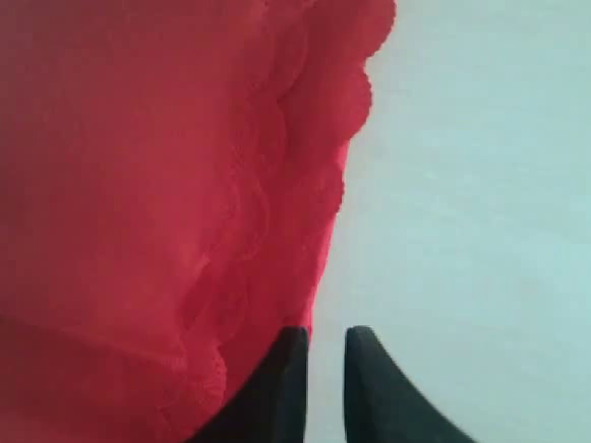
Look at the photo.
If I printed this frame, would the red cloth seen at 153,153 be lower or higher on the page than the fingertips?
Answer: The red cloth seen at 153,153 is higher in the frame.
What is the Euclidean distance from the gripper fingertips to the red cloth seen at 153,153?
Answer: Measured at the fingertips, my distance to the red cloth seen at 153,153 is 15.3 cm.
